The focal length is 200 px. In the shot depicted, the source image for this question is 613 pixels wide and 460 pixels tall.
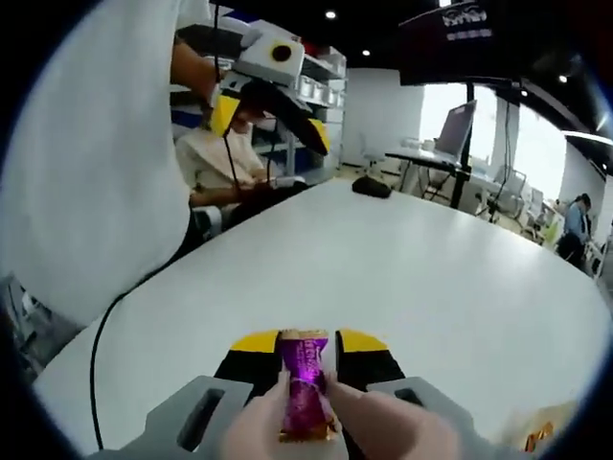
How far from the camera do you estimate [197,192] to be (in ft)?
2.62

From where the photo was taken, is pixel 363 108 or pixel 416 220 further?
pixel 363 108

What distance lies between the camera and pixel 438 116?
2.90m

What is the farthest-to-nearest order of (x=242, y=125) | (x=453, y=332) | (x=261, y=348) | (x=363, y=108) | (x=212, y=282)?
(x=363, y=108) → (x=242, y=125) → (x=212, y=282) → (x=453, y=332) → (x=261, y=348)

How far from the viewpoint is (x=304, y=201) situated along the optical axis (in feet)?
1.32

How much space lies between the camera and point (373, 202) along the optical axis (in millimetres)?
423

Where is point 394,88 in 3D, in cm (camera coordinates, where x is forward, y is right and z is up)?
(308.9, 173.3, 307.6)

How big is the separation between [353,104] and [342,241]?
4555mm

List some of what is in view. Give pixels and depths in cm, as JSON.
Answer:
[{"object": "purple candy wrapper", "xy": [304, 381], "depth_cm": 9.9}]

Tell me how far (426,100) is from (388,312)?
4.50 metres

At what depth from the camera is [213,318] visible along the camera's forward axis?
0.514 ft

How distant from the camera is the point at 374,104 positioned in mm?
3462

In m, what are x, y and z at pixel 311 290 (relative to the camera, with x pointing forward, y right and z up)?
(0.197, 0.002, -0.053)

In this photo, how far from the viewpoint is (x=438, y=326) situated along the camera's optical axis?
0.15 m

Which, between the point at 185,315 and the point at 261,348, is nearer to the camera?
the point at 261,348

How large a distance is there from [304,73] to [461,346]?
3204 mm

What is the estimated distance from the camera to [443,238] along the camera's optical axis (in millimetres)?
303

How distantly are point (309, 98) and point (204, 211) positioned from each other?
2037 millimetres
